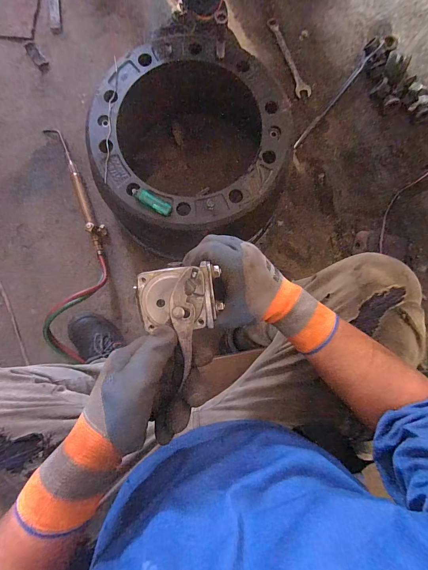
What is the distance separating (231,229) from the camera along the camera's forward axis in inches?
22.44

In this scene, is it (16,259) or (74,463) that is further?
(16,259)

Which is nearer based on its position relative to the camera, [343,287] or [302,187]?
[343,287]

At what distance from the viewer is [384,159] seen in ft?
2.74

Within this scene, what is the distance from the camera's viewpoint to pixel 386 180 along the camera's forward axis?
32.50 inches

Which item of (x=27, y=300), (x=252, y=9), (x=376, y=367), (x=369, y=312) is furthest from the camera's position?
(x=252, y=9)

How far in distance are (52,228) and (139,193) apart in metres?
0.40

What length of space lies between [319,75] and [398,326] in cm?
81.9

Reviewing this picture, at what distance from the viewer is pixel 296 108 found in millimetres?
833

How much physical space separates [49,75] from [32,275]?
1.905ft

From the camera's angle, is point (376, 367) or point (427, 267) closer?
point (376, 367)

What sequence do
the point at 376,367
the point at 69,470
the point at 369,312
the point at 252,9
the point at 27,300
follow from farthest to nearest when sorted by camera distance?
the point at 252,9 → the point at 27,300 → the point at 369,312 → the point at 376,367 → the point at 69,470

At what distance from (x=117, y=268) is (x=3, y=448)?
53.3 cm

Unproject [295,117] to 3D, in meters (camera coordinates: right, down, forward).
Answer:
(0.235, -0.482, 0.832)

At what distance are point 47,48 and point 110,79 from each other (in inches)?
19.21

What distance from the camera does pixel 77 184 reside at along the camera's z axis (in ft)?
2.59

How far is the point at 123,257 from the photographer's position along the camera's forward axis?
0.81 metres

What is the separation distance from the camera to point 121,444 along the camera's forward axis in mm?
227

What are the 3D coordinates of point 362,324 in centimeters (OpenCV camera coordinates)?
(18.8, 5.0, 36.7)

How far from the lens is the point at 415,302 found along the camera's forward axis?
1.182 ft

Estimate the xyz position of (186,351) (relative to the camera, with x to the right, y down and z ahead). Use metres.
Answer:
(-0.026, 0.062, 0.268)

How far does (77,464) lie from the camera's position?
228 millimetres

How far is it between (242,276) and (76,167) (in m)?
0.70
